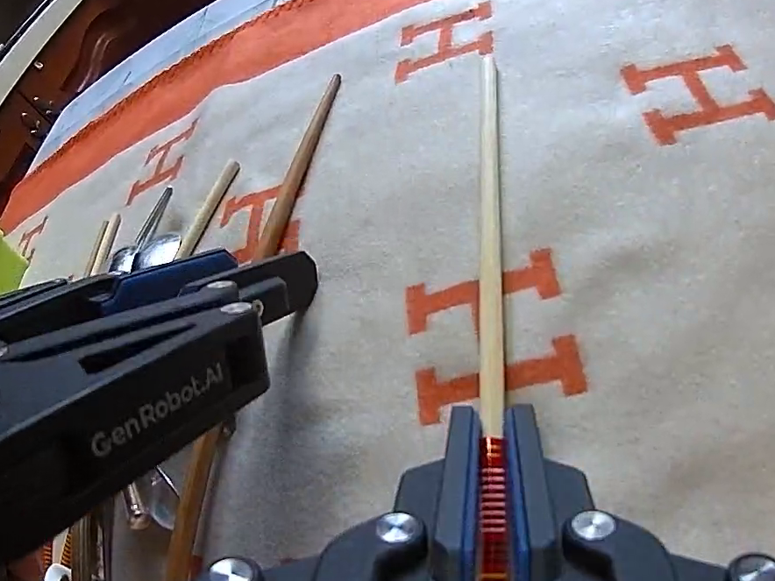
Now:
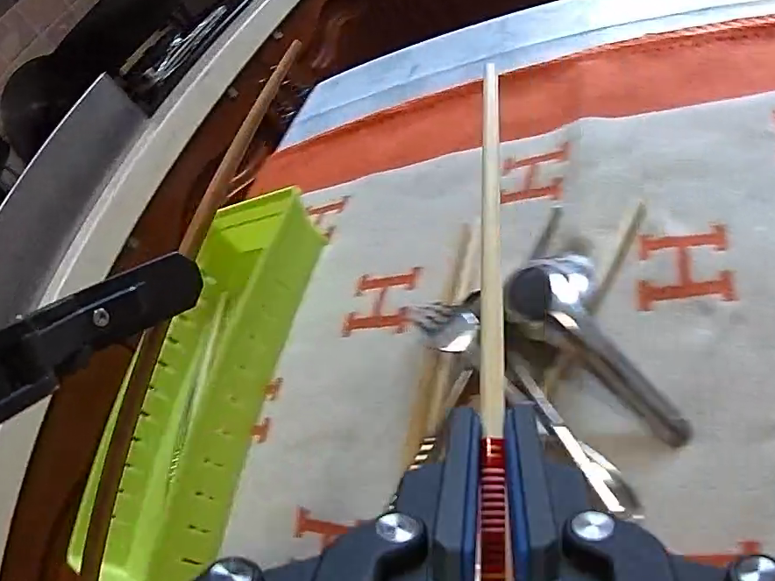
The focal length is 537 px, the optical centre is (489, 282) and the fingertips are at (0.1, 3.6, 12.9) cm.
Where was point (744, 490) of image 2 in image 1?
[282, 492]
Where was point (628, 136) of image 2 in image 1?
[249, 96]
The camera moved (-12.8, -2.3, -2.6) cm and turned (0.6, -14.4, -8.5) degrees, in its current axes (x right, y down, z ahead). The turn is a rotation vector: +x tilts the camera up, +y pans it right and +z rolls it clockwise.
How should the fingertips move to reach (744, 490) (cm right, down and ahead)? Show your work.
Match in image 1: (282, 492)
Lens distortion: too large to triangulate
Depth ≈ 17.5 cm
Right of the camera ≈ 9.6 cm
Down from the camera ≈ 7.8 cm
Offset = (right, down, depth) − fingertips = (9.6, 7.8, 17.5) − (0.1, 3.6, 12.9) = (9.5, 4.2, 4.6) cm
Between the fingers? no
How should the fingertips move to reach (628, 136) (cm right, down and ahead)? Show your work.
Match in image 1: (249, 96)
Lens distortion: too large to triangulate
Depth ≈ 30.6 cm
Right of the camera ≈ 8.3 cm
Down from the camera ≈ -8.8 cm
Offset = (right, down, depth) − fingertips = (8.3, -8.8, 30.6) − (0.1, 3.6, 12.9) = (8.2, -12.4, 17.7) cm
Between the fingers? no
